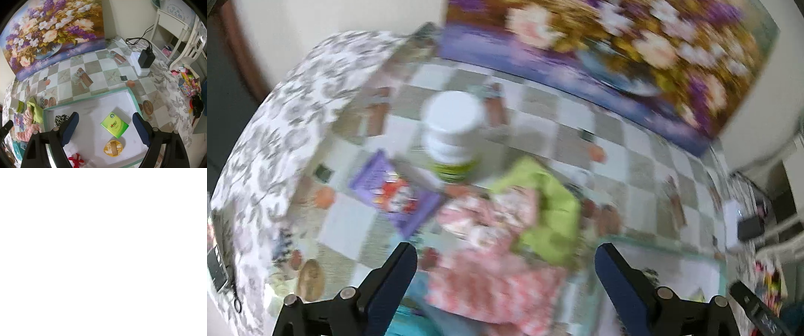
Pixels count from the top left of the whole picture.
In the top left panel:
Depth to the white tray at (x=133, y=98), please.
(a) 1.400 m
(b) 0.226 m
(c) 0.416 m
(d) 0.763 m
b

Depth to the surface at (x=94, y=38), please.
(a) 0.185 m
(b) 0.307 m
b

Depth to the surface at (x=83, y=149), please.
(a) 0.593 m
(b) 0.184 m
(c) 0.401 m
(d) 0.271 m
b

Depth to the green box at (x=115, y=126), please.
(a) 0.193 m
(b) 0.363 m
a

